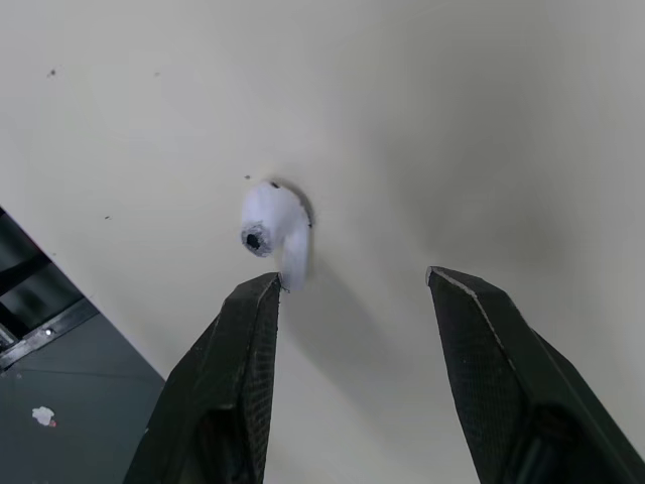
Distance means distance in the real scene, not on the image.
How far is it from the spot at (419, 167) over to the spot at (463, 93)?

A string stretched from the spot at (419, 167) to the spot at (463, 93) would measure 0.019 m.

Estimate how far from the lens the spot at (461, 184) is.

The camera's distance to the spot at (461, 184) comes out to 0.099 m.

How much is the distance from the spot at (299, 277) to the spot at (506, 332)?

From the spot at (299, 277) to the spot at (506, 332) it is 0.059 m.

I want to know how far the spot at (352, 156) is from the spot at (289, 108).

Straight-line distance, the spot at (352, 156) to the spot at (289, 108): 0.019 m.

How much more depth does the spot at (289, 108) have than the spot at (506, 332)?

The spot at (289, 108) is more remote from the camera than the spot at (506, 332) by 0.030 m.

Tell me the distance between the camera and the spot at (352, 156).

In this image, the depth of the spot at (352, 156) is roughly 0.100 m.

